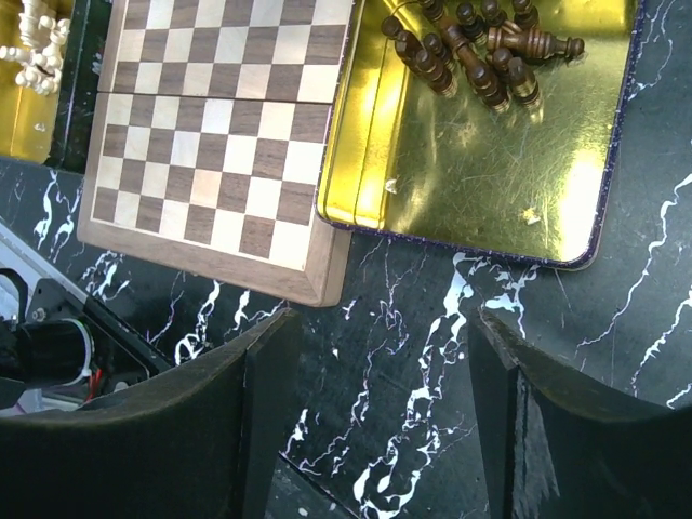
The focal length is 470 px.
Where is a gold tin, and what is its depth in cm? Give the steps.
Position in the image: (460, 175)
Opposite edges: (339, 84), (614, 137)
Size in pixels = √((614 − 339)² + (137 − 84)²) = 280 px
Real size ≈ 17.4 cm
Distance = focal length × real size / size in pixels = 470 × 17.4 / 280 = 29.2 cm
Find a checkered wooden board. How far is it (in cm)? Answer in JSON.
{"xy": [243, 49], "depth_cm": 37.1}
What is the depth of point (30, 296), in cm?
51.8
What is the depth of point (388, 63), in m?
0.33
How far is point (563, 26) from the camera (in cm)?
29.2
